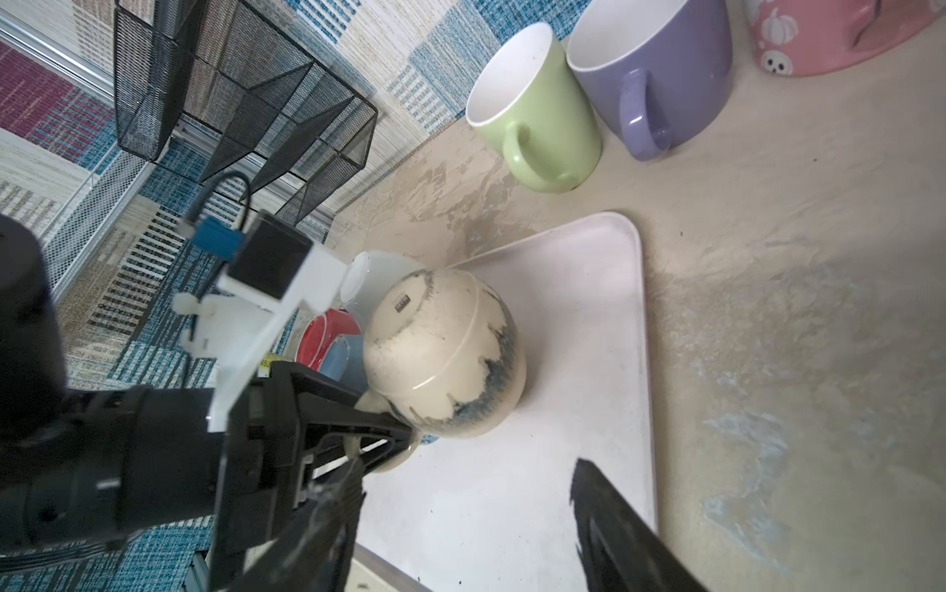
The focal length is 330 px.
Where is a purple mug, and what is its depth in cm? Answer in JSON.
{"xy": [656, 67], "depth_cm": 19.3}
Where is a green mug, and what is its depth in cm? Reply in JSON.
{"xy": [537, 117], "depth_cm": 24.6}
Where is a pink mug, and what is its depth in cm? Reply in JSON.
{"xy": [819, 36], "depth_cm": 17.6}
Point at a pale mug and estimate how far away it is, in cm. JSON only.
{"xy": [378, 277], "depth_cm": 29.7}
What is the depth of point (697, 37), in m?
0.186
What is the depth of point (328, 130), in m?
0.660
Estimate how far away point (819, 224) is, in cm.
17.2
